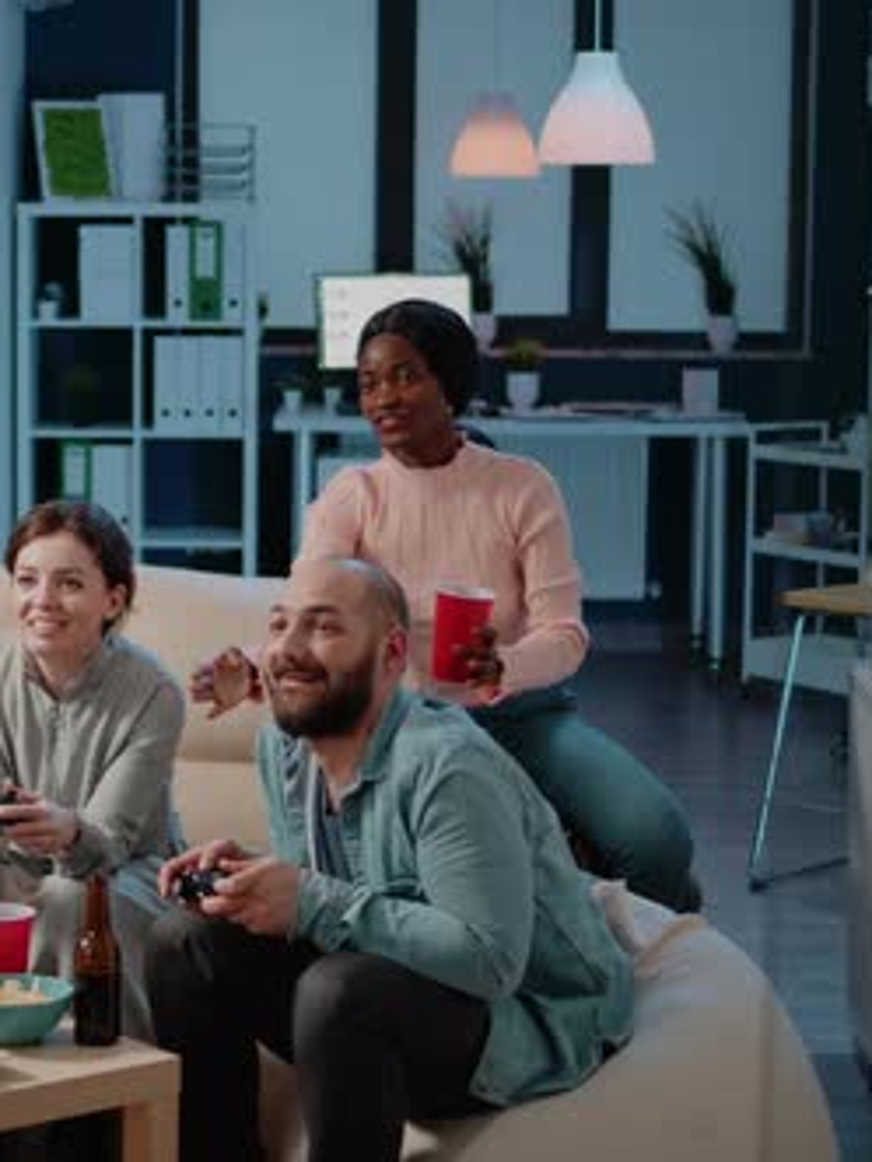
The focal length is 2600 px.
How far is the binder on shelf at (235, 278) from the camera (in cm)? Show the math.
Opposite edges: (237, 219), (236, 324)
Real span ≈ 25.8 cm
Apparent span = √((237 − 236)² + (324 − 219)²) = 105 px
Depth = focal length × real span / apparent span = 2600 × 25.8 / 105 = 638.9 cm
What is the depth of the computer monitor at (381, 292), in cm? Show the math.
Opposite edges: (317, 323), (472, 318)
Real span ≈ 38.2 cm
Apparent span = √((472 − 317)² + (323 − 318)²) = 155 px
Depth = focal length × real span / apparent span = 2600 × 38.2 / 155 = 640.8 cm
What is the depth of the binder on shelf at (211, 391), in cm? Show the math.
Opposite edges: (215, 337), (209, 434)
Real span ≈ 24.1 cm
Apparent span = √((215 − 209)² + (434 − 337)²) = 97 px
Depth = focal length × real span / apparent span = 2600 × 24.1 / 97 = 646.0 cm
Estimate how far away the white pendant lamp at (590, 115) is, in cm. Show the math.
Opposite edges: (538, 143), (655, 143)
Real span ≈ 26.1 cm
Apparent span = 655 − 538 = 117 px
Depth = focal length × real span / apparent span = 2600 × 26.1 / 117 = 580.0 cm
